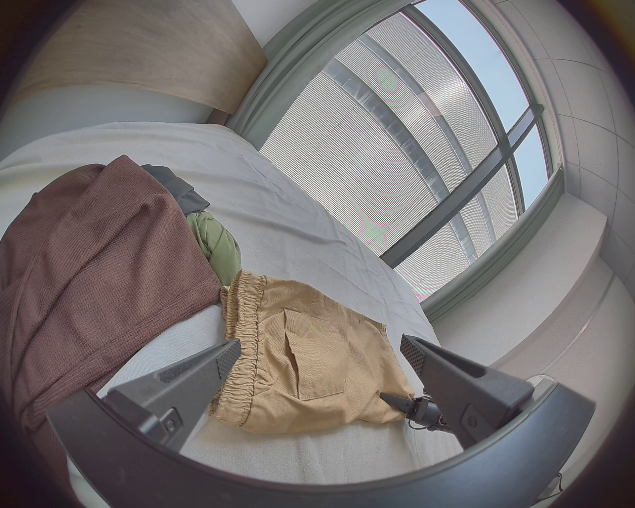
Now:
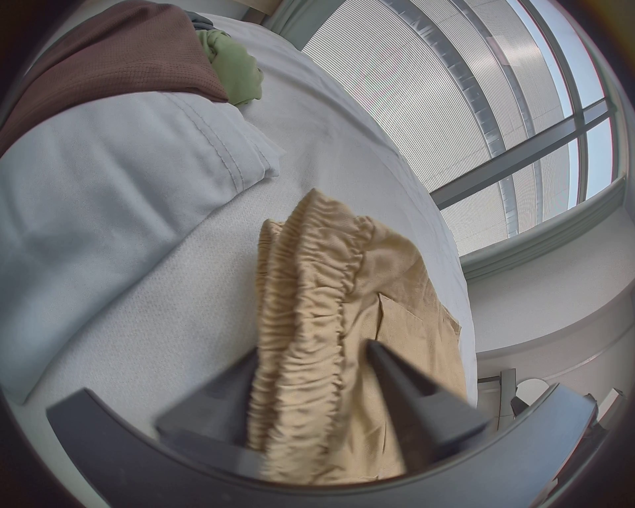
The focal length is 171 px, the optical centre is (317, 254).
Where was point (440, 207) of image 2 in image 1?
[394, 264]
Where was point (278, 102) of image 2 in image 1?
[250, 256]
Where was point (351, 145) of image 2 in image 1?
[304, 267]
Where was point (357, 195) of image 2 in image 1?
hidden
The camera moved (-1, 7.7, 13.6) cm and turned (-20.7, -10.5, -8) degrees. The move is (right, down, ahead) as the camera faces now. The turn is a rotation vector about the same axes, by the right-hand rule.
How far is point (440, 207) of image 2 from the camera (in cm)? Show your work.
Match in image 1: (394, 264)
Lens distortion: too large to triangulate
Depth by eye ≈ 110.5 cm
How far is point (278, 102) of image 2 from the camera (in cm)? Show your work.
Match in image 1: (250, 256)
Lens distortion: too large to triangulate
Depth by eye ≈ 17.8 cm
